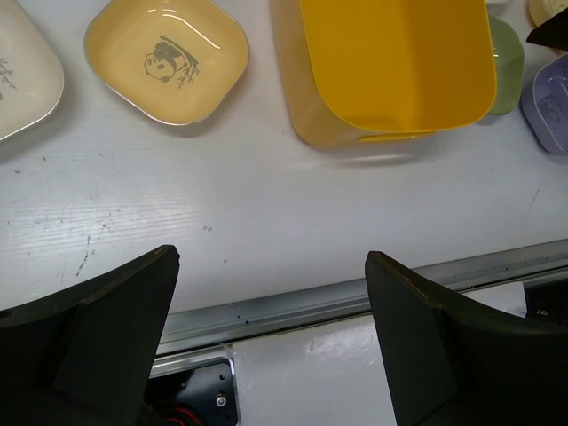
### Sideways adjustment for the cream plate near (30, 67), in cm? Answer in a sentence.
Measured left/right from the fingertips, the cream plate near (30, 67) sits 25.0 centimetres left.

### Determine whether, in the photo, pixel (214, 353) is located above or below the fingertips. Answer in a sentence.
In the photo, pixel (214, 353) is below the fingertips.

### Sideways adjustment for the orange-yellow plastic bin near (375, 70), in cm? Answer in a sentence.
Measured left/right from the fingertips, the orange-yellow plastic bin near (375, 70) sits 12.3 centimetres right.

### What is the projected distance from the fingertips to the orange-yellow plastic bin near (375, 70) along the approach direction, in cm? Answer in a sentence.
To be level with the orange-yellow plastic bin near (375, 70), the gripper must still advance 35.3 centimetres.

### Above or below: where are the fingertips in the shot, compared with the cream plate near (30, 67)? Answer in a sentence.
In the shot, the fingertips are below the cream plate near (30, 67).

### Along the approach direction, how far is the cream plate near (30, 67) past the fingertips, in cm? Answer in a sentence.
The forward distance from the fingertips along the approach axis to the cream plate near (30, 67) is 25.0 centimetres.

